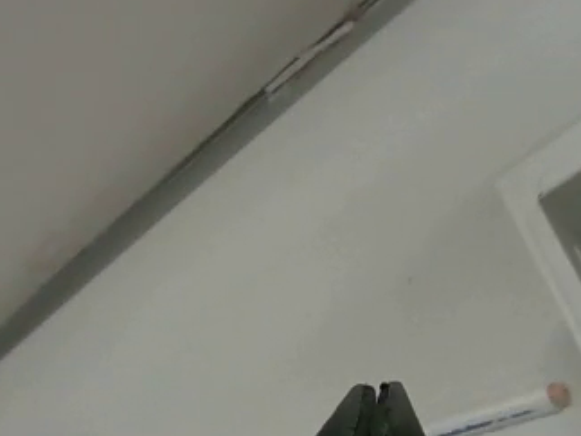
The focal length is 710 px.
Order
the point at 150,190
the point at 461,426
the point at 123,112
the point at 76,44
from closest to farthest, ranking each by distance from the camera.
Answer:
1. the point at 461,426
2. the point at 76,44
3. the point at 123,112
4. the point at 150,190

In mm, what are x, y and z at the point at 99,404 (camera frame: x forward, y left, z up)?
(557, 144, -143)

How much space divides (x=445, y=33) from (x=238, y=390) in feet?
0.839

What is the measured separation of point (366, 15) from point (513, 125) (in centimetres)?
15.4

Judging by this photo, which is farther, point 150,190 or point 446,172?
point 150,190

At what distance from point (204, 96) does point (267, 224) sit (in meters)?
0.114

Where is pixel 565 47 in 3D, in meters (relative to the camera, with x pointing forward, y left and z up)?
(0.369, -0.145, 0.090)

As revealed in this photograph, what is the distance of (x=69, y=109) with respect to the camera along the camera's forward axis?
1.711ft

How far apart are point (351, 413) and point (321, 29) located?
0.424 m

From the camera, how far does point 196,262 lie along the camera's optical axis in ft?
1.722

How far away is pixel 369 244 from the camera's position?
422 mm

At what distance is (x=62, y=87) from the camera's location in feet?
1.654

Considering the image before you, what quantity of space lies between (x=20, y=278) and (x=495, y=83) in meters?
0.451

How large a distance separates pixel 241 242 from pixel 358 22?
166mm

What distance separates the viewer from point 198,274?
0.519 metres

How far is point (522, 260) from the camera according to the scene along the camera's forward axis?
0.351 metres

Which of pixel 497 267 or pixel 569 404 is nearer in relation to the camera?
pixel 569 404

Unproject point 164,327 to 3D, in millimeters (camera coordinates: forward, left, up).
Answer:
(530, 90, -80)

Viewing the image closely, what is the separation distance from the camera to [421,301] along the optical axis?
0.385 meters

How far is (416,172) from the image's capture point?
41.3 cm

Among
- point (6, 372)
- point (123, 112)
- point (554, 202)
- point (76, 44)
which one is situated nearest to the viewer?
point (554, 202)

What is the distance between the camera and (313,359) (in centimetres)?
42.6

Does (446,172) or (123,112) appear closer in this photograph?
(446,172)
